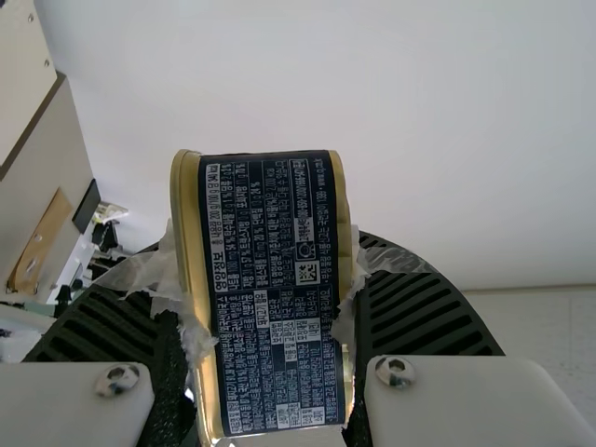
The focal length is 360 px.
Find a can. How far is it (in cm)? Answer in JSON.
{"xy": [265, 261], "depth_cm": 9.9}
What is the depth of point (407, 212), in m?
1.042
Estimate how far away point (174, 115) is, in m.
0.897
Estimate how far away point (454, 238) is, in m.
1.131
